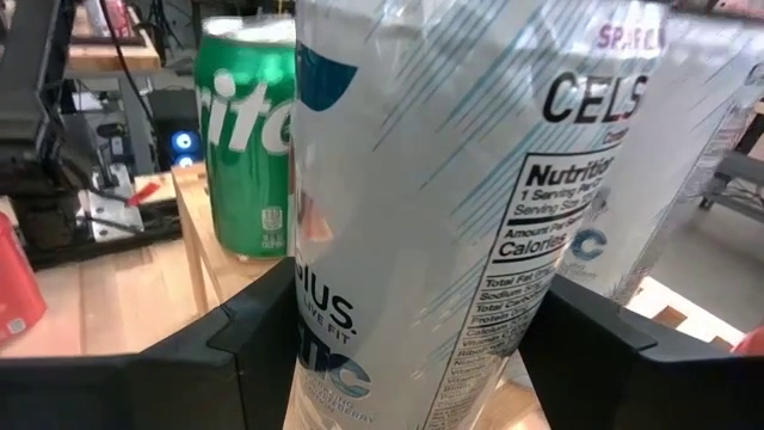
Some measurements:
lateral offset of the green Sprite can at column 245, row 60 from the gripper fingers?
6.9 centimeters to the left.

How far forward is the green Sprite can at column 245, row 60, measured from the fingertips along where the gripper points?
8.5 centimeters.

In the gripper frame, how far must I translate up or down so I'm aligned with the green Sprite can at column 245, row 60?
5.8 centimeters up.

